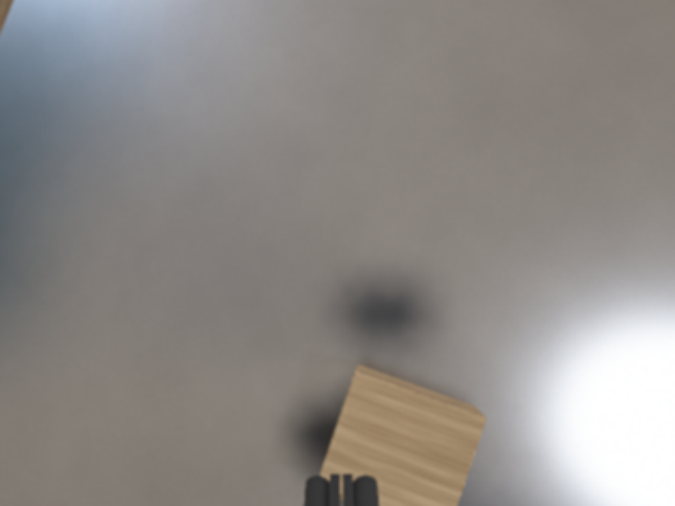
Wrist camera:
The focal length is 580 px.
How far off is the point at column 491, row 427 from whoever took this picture? No need to be exact.

Its depth is about 0.21 m.

is the point at column 388, row 2 more distant from the lens than the block near column 406, row 447
Answer yes or no.

yes

camera to the point at column 88, row 249 distance pls
No need to be exact.

I'd say 0.23 m.

Give me the range from the camera to the point at column 185, row 275. No need to be exact.

I'd say 0.23 m.

How far is the point at column 29, row 156 from where the picture was taken? No need to be exact.

About 0.24 m from the camera.

Depth estimate for the point at column 603, row 447, please. No need to be exact.

It's about 0.21 m away.

